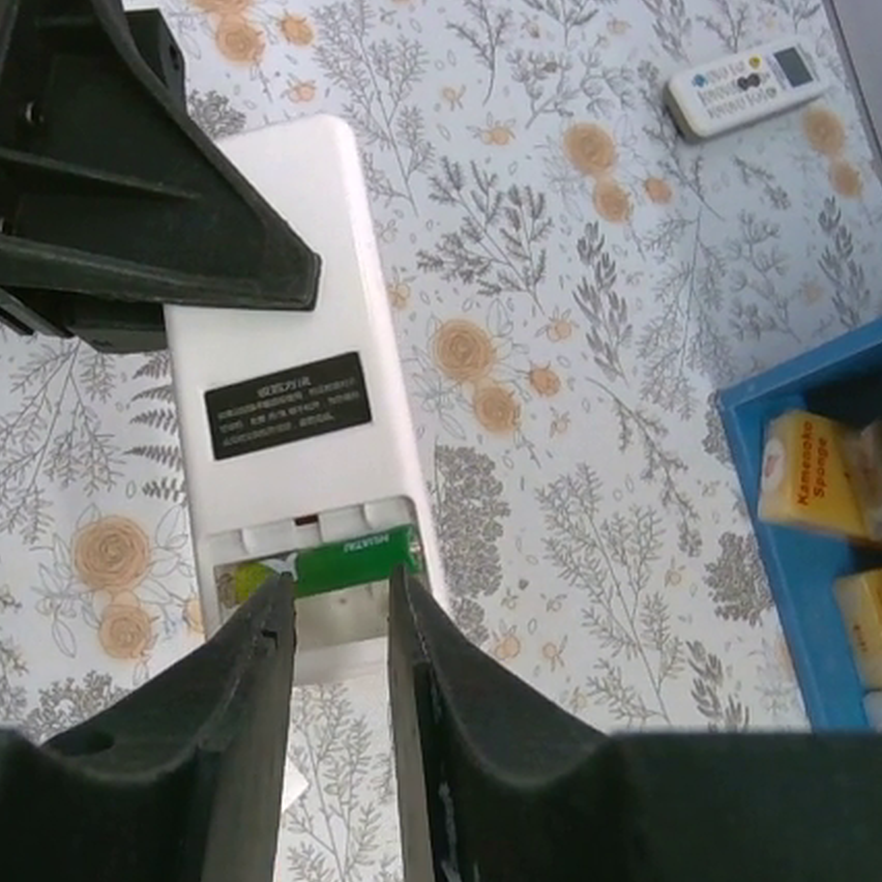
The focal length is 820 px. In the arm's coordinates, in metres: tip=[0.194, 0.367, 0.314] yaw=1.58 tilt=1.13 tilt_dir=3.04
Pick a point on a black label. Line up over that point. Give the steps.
Black label: at (280, 408)
Where the gripper would land: (313, 604)
Error right in the image ≈ -0.009 m
Error up in the image ≈ 0.043 m
Image right, in the arm's axes = (cos(yaw), sin(yaw)) = (cos(1.58), sin(1.58)) = (-0.009, 1.000)
Image up, in the arm's axes = (-sin(yaw), cos(yaw)) = (-1.000, -0.009)
Move = error right * image right + error up * image up = -0.009 * (-0.009, 1.000) + 0.043 * (-1.000, -0.009) = (-0.043, -0.009) m
Goal = tip + move = (0.194, 0.367) + (-0.043, -0.009) = (0.151, 0.358) m
Distance to move = sqrt((-0.043)^2 + (-0.009)^2) = 0.044 m
Lined up before the move (within 0.02 m)? 0.044 >= 0.02, so no
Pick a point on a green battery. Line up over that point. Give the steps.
Green battery: at (363, 560)
Where the gripper would land: (313, 604)
Error right in the image ≈ 0.010 m
Error up in the image ≈ 0.009 m
Image right, in the arm's axes = (cos(yaw), sin(yaw)) = (cos(1.58), sin(1.58)) = (-0.009, 1.000)
Image up, in the arm's axes = (-sin(yaw), cos(yaw)) = (-1.000, -0.009)
Move = error right * image right + error up * image up = 0.010 * (-0.009, 1.000) + 0.009 * (-1.000, -0.009) = (-0.009, 0.010) m
Goal = tip + move = (0.194, 0.367) + (-0.009, 0.010) = (0.185, 0.377) m
Distance to move = sqrt((-0.009)^2 + 0.010^2) = 0.013 m
Lined up before the move (within 0.02 m)? 0.013 < 0.02, so yes
